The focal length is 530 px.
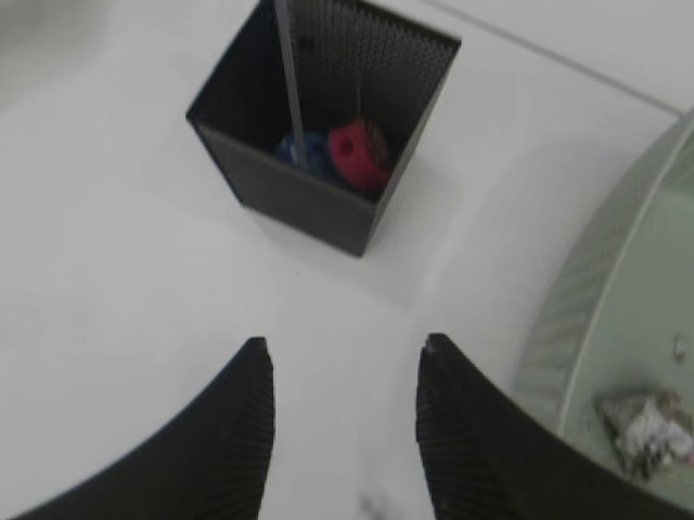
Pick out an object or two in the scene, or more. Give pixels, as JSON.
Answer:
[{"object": "clear ruler", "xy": [290, 81]}]

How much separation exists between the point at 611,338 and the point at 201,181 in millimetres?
217

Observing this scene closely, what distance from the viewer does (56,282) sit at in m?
0.261

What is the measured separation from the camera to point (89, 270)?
0.262 meters

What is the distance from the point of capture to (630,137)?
0.928 feet

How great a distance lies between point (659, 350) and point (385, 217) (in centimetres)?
14.7

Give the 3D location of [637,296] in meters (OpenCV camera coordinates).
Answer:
(0.142, 0.028, 0.264)

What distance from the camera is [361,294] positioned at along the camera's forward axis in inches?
10.35

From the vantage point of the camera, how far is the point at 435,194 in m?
0.274

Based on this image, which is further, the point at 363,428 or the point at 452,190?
the point at 452,190

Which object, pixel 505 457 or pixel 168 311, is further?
pixel 168 311

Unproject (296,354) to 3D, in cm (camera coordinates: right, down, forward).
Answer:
(-2.5, 5.5, 25.6)

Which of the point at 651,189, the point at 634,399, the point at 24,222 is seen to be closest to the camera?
the point at 651,189

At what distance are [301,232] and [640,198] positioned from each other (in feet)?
0.489

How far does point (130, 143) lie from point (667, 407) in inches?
11.11

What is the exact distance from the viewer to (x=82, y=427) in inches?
9.78

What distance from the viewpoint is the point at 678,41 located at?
0.295 meters

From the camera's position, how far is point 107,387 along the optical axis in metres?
0.252
